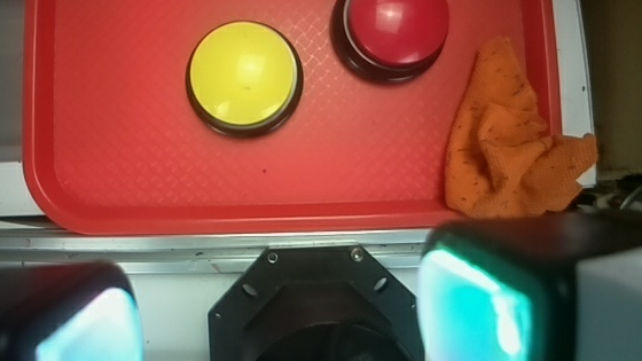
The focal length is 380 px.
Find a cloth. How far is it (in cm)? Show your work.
Location: (501, 148)
Opposite edges: (456, 116), (593, 164)
Apparent size = √((593 - 456)² + (164 - 116)²) = 145 px
True size ≈ 10.2 cm
Distance = focal length · true size / apparent size = 380 · 10.2 / 145 = 26.7 cm
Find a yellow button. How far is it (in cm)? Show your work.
Location: (242, 76)
Opposite edges: (244, 21), (244, 135)
Apparent size = 135 - 21 = 114 px
True size ≈ 7.8 cm
Distance = focal length · true size / apparent size = 380 · 7.8 / 114 = 26.0 cm
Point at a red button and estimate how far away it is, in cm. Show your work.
Location: (398, 16)
Opposite edges: (344, 19), (448, 19)
Apparent size = 448 - 344 = 104 px
True size ≈ 7.2 cm
Distance = focal length · true size / apparent size = 380 · 7.2 / 104 = 26.3 cm
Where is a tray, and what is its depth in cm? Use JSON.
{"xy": [83, 188], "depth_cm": 28.3}
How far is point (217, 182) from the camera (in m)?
0.284
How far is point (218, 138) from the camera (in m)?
0.285
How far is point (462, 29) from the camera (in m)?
0.290
